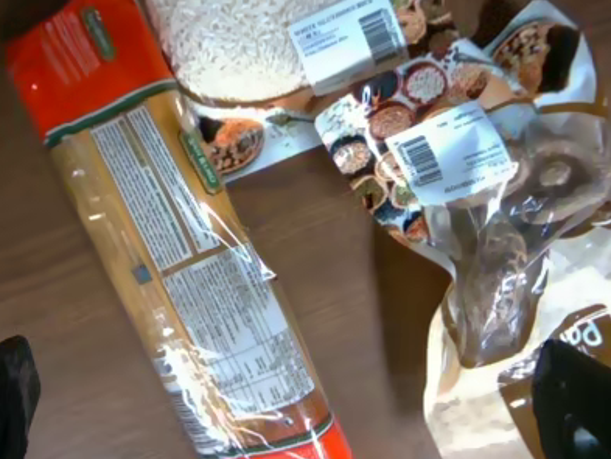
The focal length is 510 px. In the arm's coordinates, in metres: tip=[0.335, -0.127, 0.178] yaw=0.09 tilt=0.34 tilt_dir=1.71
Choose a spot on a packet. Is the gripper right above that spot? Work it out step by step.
Packet: pixel (195, 282)
Spot straight below the gripper: (293, 213)
Error right in the image ≈ -0.047 m
Error up in the image ≈ -0.027 m
Image right, in the arm's axes = (cos(yaw), sin(yaw)) = (cos(0.09), sin(0.09)) = (0.996, 0.090)
Image up, in the arm's axes = (-sin(yaw), cos(yaw)) = (-0.090, 0.996)
Move = error right × image right + error up × image up = -0.047 × (0.996, 0.090) + (-0.027) × (-0.090, 0.996) = (-0.044, -0.031) m
Goal = tip + move = (0.335, -0.127) + (-0.044, -0.031) = (0.291, -0.158) m
Length of the move = √((-0.044)² + (-0.031)²) = 0.054 m
Lined up (within 0.02 m)? 0.054 ≥ 0.02, so no
